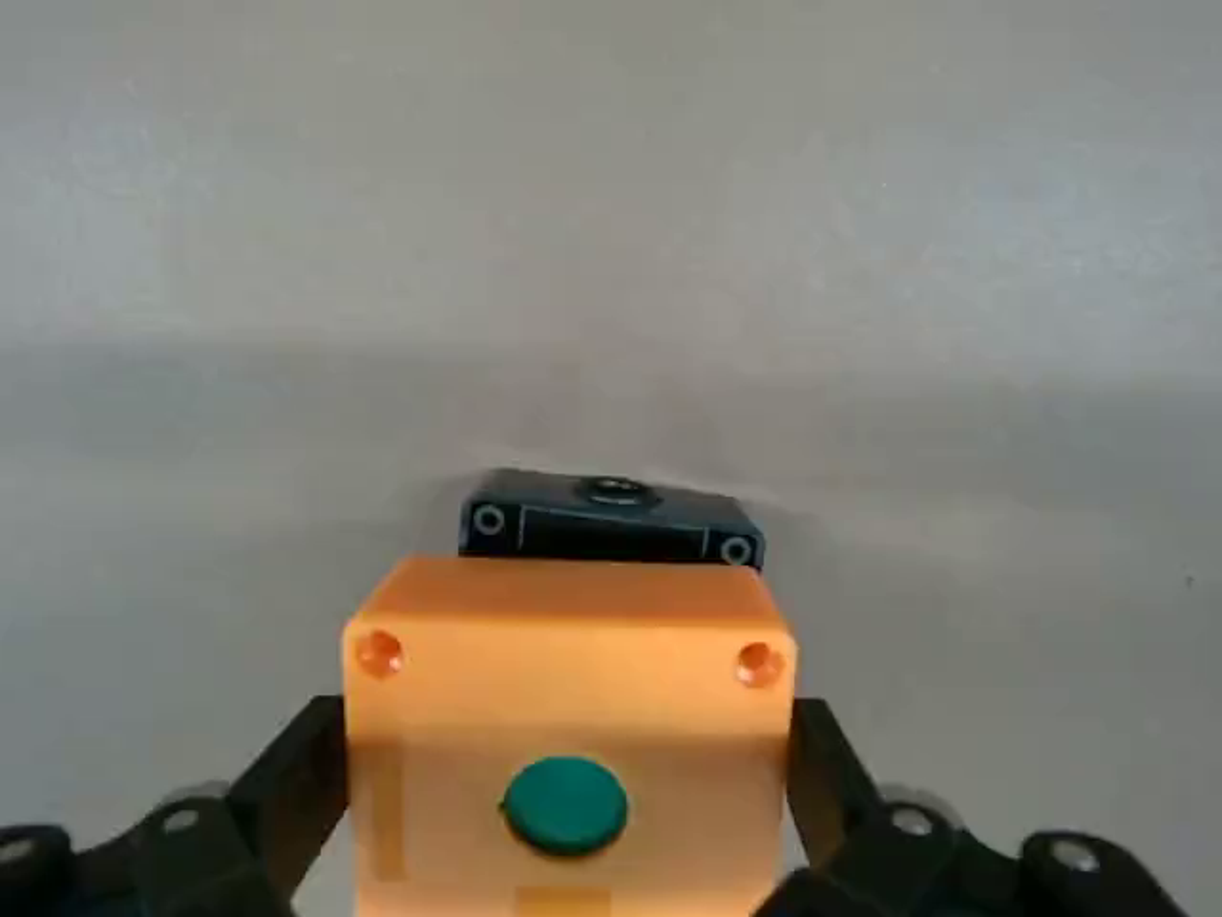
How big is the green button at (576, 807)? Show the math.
Real span ≈ 2.2 cm
Opposite edges: (499, 807), (627, 807)
Span in the image = 627 − 499 = 128 px
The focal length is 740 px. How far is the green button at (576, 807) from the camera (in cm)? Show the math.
Distance from the camera = focal length × real span ÷ span in the image = 740 × 2.2 ÷ 128 = 12.7 cm
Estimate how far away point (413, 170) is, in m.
0.185
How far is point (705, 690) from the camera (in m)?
0.126
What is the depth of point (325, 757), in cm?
12.6
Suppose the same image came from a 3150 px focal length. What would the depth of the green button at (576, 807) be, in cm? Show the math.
Distance from the camera = focal length × real span ÷ span in the image = 3150 × 2.2 ÷ 128 = 54.1 cm
